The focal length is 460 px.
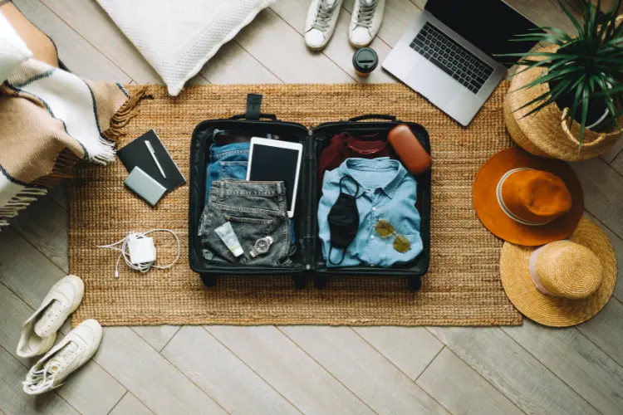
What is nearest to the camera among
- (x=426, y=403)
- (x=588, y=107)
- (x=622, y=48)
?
(x=622, y=48)

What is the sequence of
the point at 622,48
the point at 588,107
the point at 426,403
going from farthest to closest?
the point at 426,403
the point at 588,107
the point at 622,48

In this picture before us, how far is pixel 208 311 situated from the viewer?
1333 millimetres

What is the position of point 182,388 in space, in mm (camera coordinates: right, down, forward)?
(-372, 523, 1332)

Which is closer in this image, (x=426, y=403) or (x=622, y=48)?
(x=622, y=48)

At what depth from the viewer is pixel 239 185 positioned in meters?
1.18

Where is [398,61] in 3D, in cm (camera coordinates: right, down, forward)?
(25, -43, 135)

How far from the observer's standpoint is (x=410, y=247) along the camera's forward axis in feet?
3.97

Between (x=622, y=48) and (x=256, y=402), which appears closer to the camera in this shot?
(x=622, y=48)

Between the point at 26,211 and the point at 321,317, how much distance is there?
3.02 feet

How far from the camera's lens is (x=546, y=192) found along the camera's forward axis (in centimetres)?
120

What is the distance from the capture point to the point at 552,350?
1.34 meters

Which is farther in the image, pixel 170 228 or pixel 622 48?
pixel 170 228

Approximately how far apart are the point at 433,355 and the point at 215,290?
66cm

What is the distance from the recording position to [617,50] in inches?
38.3

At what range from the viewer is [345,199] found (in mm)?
1198

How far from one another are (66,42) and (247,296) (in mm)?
919

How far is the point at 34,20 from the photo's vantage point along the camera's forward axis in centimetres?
137

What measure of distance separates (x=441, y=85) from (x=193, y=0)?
74 centimetres

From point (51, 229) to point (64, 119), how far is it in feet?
1.29

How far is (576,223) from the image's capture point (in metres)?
1.32

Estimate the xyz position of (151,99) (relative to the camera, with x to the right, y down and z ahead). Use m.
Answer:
(-0.47, -0.32, 1.36)

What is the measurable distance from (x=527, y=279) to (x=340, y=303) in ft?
1.76
